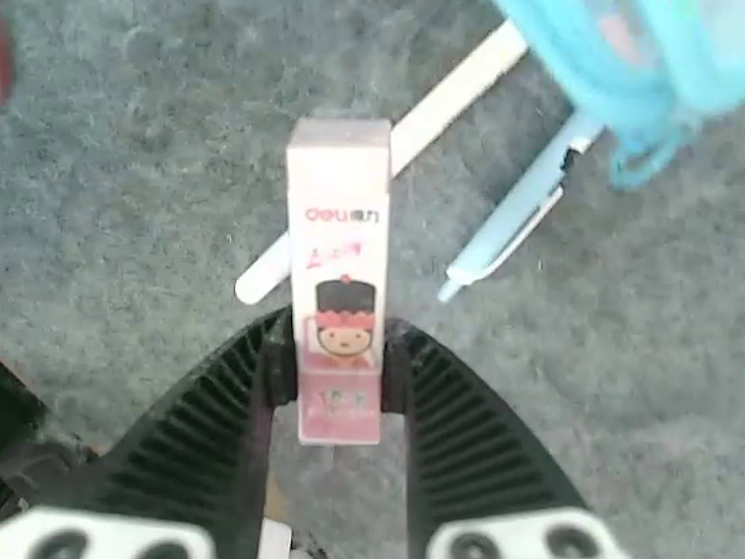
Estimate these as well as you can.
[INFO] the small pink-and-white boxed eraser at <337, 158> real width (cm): 1.7
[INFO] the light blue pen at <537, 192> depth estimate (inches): 9.0
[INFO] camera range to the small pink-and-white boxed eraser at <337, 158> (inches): 3.9
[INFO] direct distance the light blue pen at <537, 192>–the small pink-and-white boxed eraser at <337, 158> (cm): 14.6
